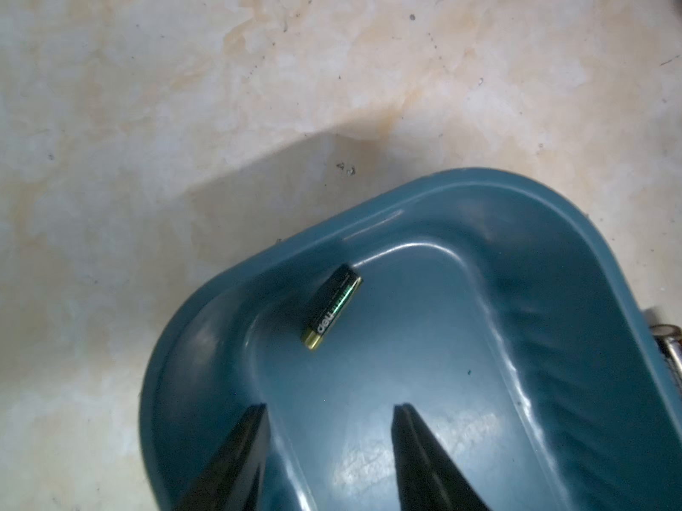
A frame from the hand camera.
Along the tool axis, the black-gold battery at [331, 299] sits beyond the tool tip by 60 mm.
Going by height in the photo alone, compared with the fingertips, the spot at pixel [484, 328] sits higher.
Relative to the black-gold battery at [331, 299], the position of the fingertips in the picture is lower.
